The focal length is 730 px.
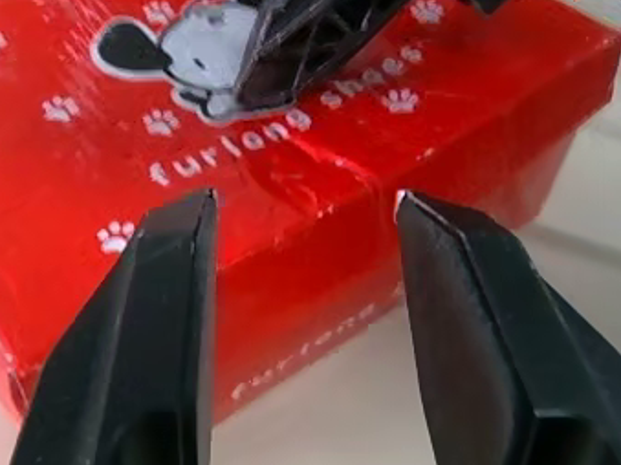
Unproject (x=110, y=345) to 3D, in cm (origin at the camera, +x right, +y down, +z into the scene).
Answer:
(-1.9, 1.1, 6.6)

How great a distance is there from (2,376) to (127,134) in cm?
7.3

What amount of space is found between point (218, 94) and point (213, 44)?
22mm

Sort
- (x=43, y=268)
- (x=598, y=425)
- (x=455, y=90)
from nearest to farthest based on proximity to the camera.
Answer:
1. (x=598, y=425)
2. (x=43, y=268)
3. (x=455, y=90)

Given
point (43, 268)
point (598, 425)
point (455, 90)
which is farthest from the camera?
point (455, 90)

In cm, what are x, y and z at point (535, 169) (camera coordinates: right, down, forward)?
(7.0, -2.0, 23.3)

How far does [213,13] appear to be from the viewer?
22.4 cm

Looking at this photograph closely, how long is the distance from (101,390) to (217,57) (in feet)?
0.534

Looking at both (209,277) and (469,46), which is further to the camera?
(469,46)

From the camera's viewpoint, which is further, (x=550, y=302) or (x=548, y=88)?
(x=548, y=88)

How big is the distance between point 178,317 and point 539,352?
0.033 m

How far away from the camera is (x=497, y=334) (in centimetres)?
6.9

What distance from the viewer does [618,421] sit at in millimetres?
64

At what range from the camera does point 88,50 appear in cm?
21.2

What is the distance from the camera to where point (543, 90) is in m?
0.210

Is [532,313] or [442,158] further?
[442,158]

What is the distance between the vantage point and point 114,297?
0.236ft

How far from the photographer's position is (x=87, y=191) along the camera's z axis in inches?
6.93

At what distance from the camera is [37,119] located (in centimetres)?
19.3

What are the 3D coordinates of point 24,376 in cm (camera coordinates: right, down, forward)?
(-5.5, 2.8, 13.7)

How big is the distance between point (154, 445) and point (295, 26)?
148 mm

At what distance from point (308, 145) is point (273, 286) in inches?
1.55

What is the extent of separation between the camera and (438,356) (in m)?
0.082
